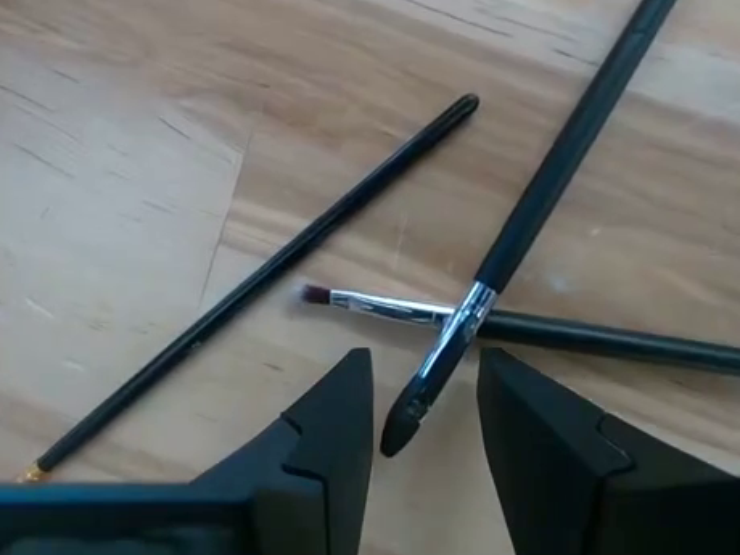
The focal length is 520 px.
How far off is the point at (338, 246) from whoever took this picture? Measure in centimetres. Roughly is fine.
11 centimetres
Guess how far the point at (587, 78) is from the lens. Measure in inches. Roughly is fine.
4 inches
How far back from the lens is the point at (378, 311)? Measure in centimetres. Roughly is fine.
11 centimetres
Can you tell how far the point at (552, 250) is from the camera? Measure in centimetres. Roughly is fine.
11 centimetres
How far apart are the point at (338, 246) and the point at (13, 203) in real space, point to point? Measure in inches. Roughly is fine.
3 inches
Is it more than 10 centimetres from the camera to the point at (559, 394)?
No
